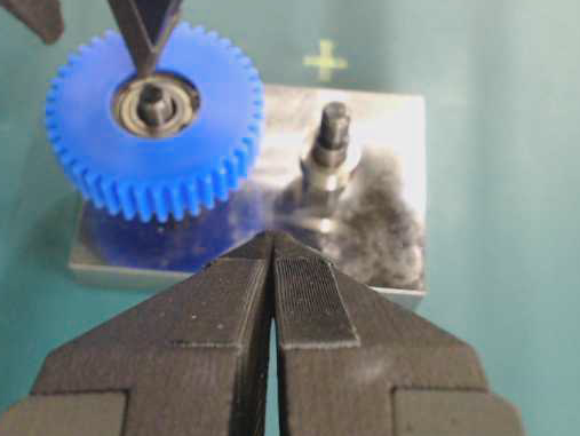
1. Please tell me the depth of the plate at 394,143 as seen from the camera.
0.325 meters.
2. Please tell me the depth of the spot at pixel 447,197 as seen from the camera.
0.336 meters.
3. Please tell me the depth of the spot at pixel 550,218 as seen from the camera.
0.333 meters.
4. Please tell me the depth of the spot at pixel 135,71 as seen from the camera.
0.266 meters.
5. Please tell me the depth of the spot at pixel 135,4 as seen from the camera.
0.227 meters.
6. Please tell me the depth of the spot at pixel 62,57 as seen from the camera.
0.359 meters.
